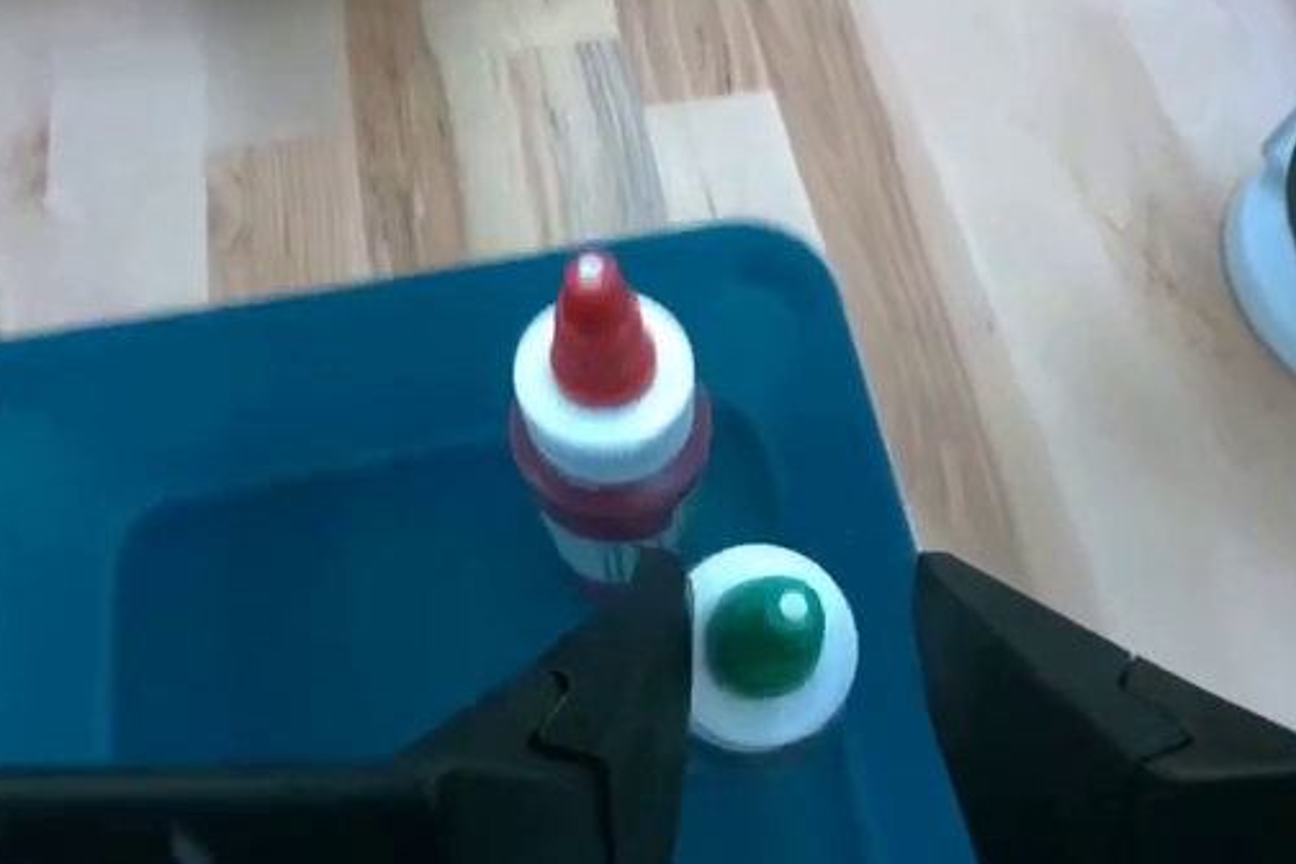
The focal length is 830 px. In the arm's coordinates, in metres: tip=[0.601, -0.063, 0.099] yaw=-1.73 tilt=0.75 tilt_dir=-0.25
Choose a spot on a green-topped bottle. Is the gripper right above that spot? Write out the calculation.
Green-topped bottle: at (770, 636)
Spot straight below the gripper: (806, 580)
Error right in the image ≈ -0.005 m
Error up in the image ≈ -0.008 m
Image right, in the arm's axes = (cos(yaw), sin(yaw)) = (cos(-1.73), sin(-1.73)) = (-0.159, -0.987)
Image up, in the arm's axes = (-sin(yaw), cos(yaw)) = (0.987, -0.159)
Move = error right · image right + error up · image up = -0.005 · (-0.159, -0.987) + (-0.008) · (0.987, -0.159) = (-0.007, 0.006) m
New position = tip + move = (0.601, -0.063) + (-0.007, 0.006) = (0.594, -0.057) m
Distance to move = √((-0.007)² + 0.006²) = 0.009 m
Lined up (within 0.02 m)? 0.009 < 0.02, so yes
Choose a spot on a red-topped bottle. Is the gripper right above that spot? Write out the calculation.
Red-topped bottle: at (600, 410)
Spot straight below the gripper: (806, 580)
Error right in the image ≈ -0.028 m
Error up in the image ≈ 0.025 m
Image right, in the arm's axes = (cos(yaw), sin(yaw)) = (cos(-1.73), sin(-1.73)) = (-0.159, -0.987)
Image up, in the arm's axes = (-sin(yaw), cos(yaw)) = (0.987, -0.159)
Move = error right · image right + error up · image up = -0.028 · (-0.159, -0.987) + 0.025 · (0.987, -0.159) = (0.029, 0.024) m
New position = tip + move = (0.601, -0.063) + (0.029, 0.024) = (0.630, -0.039) m
Distance to move = √(0.029² + 0.024²) = 0.038 m
Lined up (within 0.02 m)? 0.038 ≥ 0.02, so no
